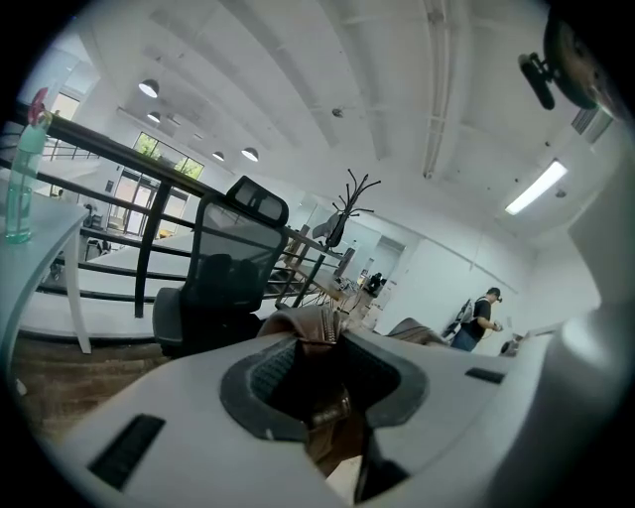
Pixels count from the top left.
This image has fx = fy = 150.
Roughly how far is the point at pixel (222, 283) from the surface at (388, 288) in the actual scene? A rough figure will do.
Approximately 376cm.
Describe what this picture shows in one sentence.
A wide-angle view of a bright indoor space with a mesh office chair beside a railing, a coat rack, ceiling lights and a person in a cap standing in the background, with part of the gripper in the foreground.
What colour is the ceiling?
The ceiling is white.
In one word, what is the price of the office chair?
Unknown
